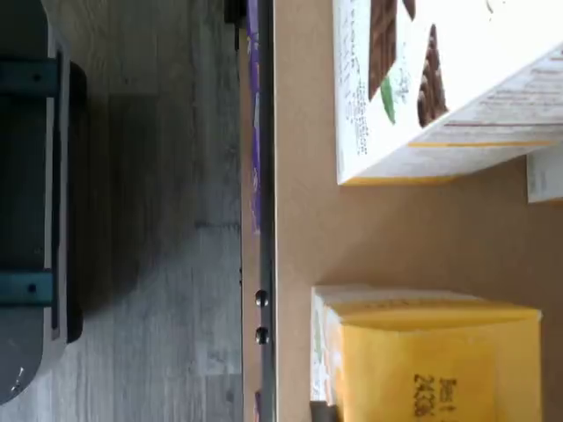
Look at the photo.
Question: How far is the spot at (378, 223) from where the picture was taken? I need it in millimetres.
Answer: The camera is 253 mm from the spot at (378, 223).

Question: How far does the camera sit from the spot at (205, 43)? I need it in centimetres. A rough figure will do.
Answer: Maybe 99 cm.

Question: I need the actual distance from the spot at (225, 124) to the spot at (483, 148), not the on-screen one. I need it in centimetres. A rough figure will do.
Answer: Straight line: 85 cm.

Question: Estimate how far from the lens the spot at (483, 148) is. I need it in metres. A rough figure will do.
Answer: Roughly 0.17 m from the viewpoint.

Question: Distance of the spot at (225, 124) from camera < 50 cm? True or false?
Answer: false

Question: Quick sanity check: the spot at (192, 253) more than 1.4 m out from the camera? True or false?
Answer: false

